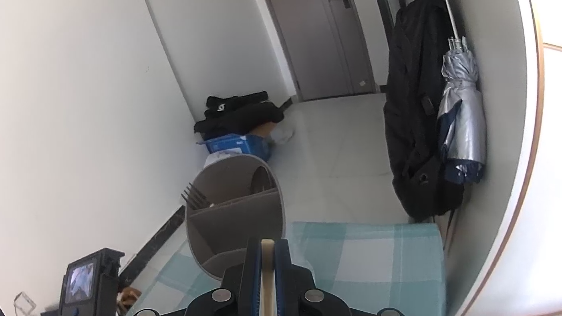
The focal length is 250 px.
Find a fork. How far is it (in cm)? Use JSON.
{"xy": [195, 198], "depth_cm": 27.8}
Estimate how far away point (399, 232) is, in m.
0.321
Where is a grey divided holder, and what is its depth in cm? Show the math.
Position in the image: (238, 219)
Opposite edges: (187, 240), (276, 179)
Size in the image = sqrt((276 - 187)^2 + (240 - 179)^2) = 108 px
Physical size: about 11.7 cm
Distance = focal length * physical size / size in the image = 250 * 11.7 / 108 = 27.1 cm
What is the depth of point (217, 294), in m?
0.080
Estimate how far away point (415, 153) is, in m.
0.393
